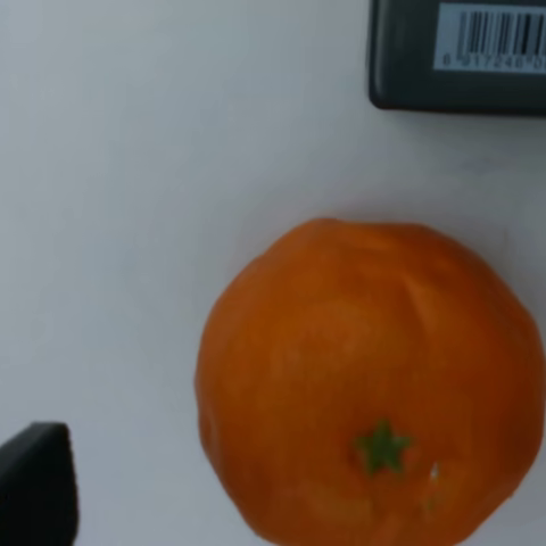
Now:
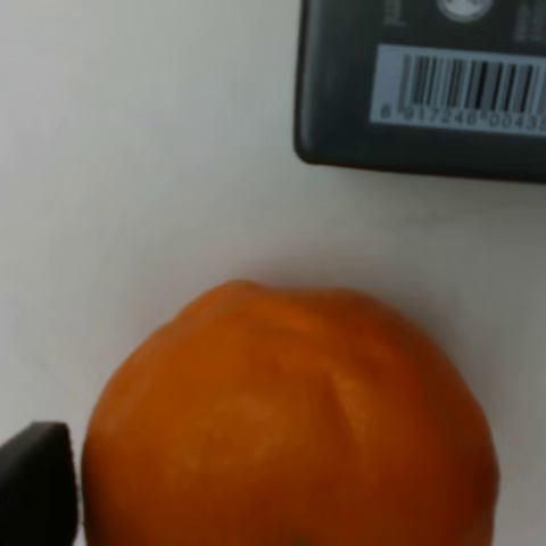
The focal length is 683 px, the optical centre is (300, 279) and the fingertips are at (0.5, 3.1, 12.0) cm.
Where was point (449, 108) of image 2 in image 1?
[500, 55]
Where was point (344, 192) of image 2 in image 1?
[408, 139]
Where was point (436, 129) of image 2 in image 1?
[489, 73]
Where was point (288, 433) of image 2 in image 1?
[373, 328]
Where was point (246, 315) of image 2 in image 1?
[333, 241]
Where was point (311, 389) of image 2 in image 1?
[391, 294]
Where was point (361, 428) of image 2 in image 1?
[432, 323]
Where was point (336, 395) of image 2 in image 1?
[411, 298]
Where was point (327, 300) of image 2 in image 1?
[398, 228]
